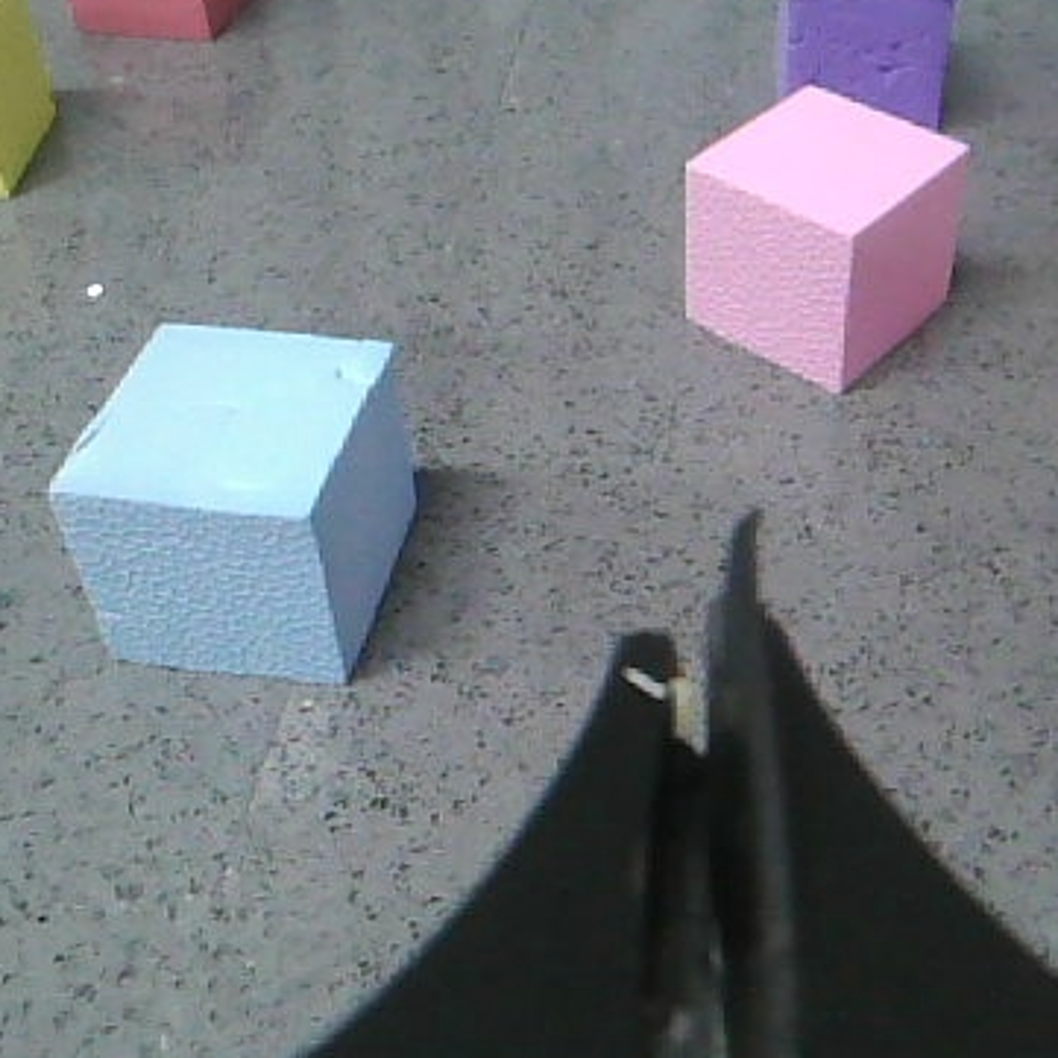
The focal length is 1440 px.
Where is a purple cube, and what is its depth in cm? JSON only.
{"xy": [866, 19], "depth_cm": 51.8}
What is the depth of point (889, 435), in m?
0.419
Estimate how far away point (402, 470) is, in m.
0.381
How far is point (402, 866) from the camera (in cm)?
31.4
